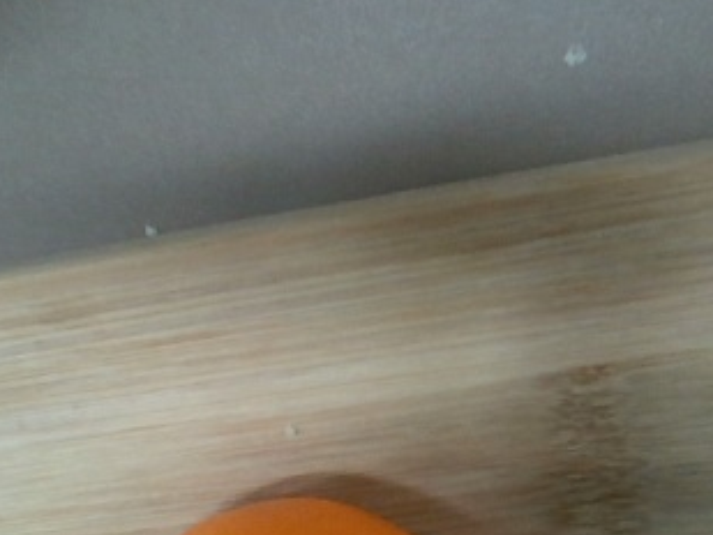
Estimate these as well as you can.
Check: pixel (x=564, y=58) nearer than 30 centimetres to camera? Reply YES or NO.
YES
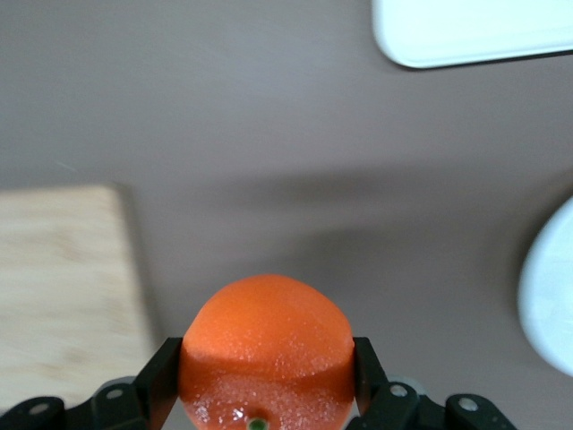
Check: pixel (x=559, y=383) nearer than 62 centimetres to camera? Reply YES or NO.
YES
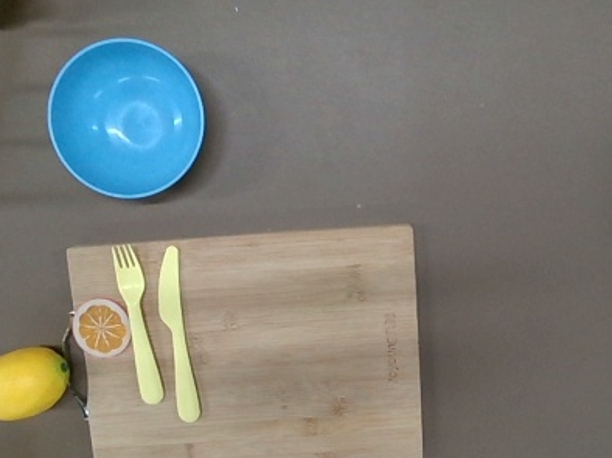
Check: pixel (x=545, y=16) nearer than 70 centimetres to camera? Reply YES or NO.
YES
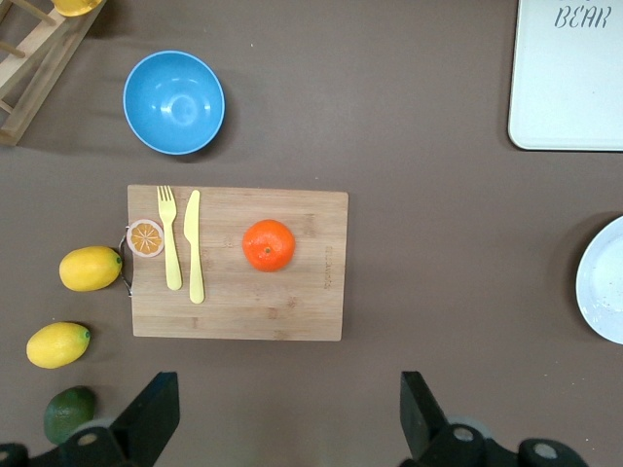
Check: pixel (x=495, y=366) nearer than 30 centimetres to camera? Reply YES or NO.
NO
